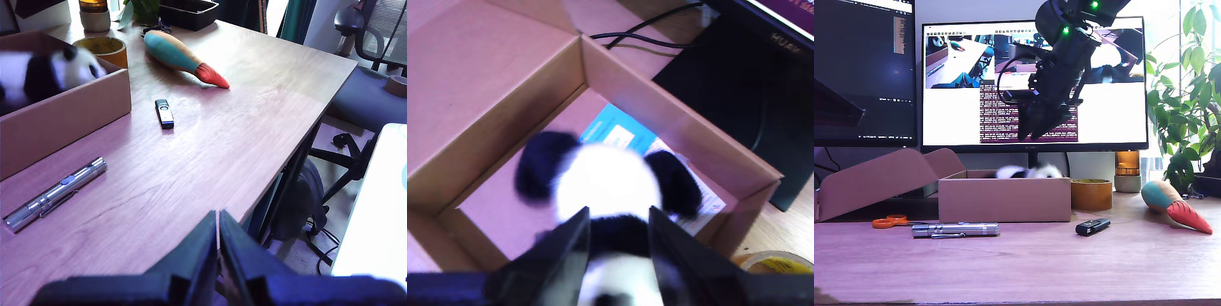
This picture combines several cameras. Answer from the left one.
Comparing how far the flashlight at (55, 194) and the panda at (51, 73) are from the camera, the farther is the panda.
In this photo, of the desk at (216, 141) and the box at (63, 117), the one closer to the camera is the box.
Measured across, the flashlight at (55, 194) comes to 1.8 cm.
